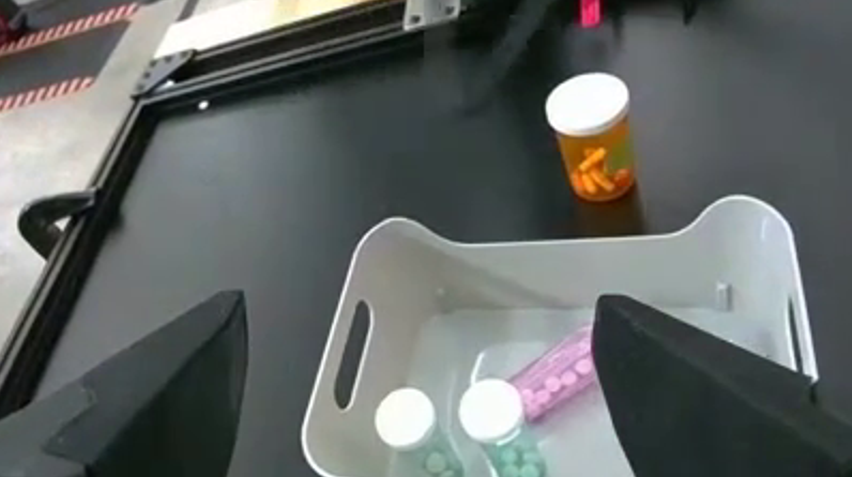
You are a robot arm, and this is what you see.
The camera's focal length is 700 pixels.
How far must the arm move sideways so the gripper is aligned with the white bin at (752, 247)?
right by 15.9cm
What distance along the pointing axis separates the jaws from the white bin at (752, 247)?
17.8cm
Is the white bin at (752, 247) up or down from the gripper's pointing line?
down
